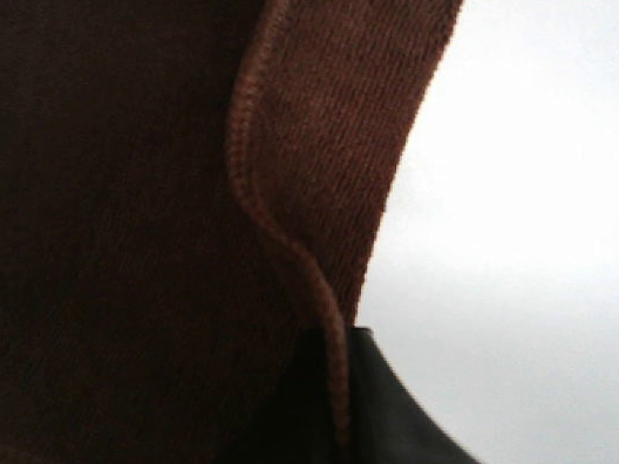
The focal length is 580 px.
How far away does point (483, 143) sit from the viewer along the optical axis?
181mm

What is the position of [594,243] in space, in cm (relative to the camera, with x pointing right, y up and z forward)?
(9.9, -0.4, 19.9)

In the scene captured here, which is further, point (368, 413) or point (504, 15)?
point (504, 15)

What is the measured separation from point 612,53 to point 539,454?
5.79 inches

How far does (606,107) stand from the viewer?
0.185 metres

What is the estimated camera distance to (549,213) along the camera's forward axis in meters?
0.192

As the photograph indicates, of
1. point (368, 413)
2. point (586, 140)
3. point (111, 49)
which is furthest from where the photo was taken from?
point (586, 140)

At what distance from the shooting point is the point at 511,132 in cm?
18.2

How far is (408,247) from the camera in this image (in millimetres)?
186

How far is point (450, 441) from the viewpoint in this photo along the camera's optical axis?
3.08 inches

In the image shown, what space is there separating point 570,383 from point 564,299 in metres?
0.035

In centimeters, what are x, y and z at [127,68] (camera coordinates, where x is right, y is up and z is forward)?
(-4.8, 4.3, 15.3)

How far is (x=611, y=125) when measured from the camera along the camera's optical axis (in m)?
0.187

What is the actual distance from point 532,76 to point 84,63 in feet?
0.428

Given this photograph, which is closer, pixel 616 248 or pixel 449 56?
pixel 449 56

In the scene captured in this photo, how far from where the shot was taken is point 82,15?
154 mm

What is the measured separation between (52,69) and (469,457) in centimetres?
13.8

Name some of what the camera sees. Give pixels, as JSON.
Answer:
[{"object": "towel", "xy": [135, 198]}]
